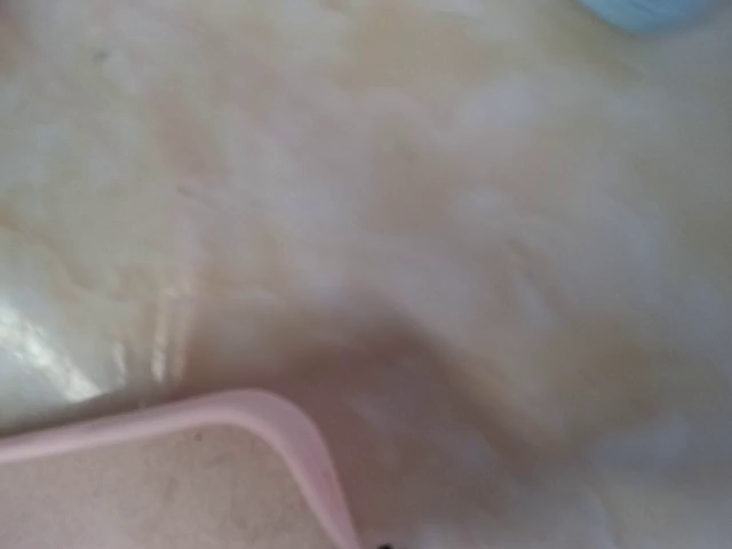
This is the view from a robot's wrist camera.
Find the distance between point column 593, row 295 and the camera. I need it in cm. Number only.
11.8
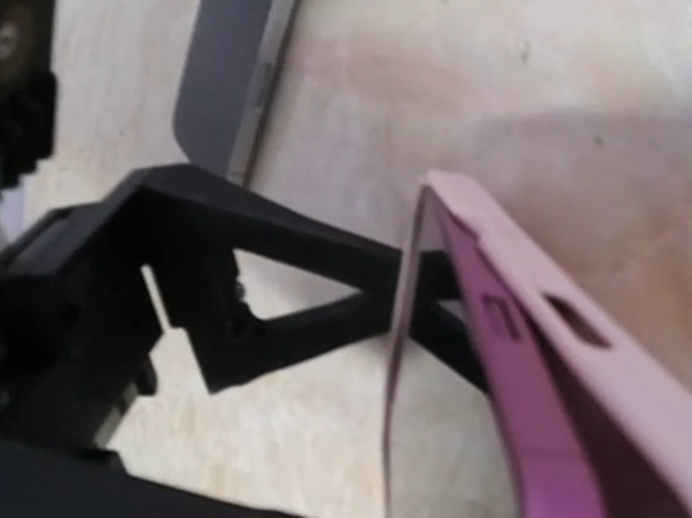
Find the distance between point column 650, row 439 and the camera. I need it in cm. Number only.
8.1
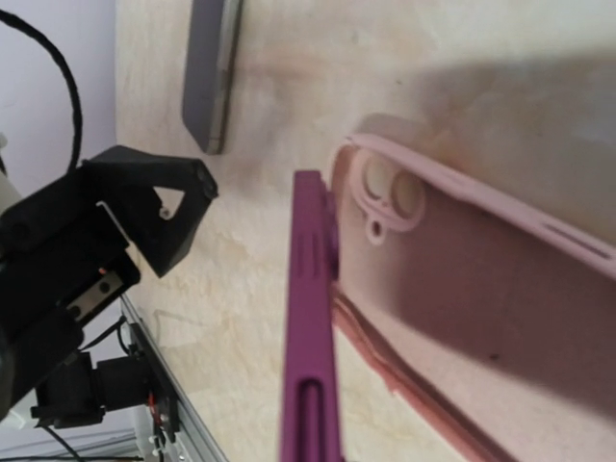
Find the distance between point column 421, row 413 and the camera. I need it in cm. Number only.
16.0
